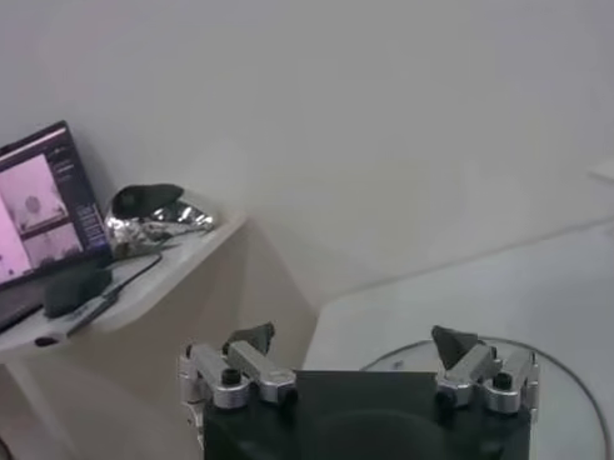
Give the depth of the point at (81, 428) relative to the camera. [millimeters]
Roughly 1010 millimeters

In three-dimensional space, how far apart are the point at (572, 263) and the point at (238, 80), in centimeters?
Roughly 57.8 centimeters

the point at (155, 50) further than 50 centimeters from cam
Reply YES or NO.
YES

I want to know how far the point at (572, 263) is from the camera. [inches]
Roughly 21.8 inches

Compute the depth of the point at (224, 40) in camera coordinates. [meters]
Roughly 0.665 meters

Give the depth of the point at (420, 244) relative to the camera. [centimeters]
Roughly 69.0 centimeters

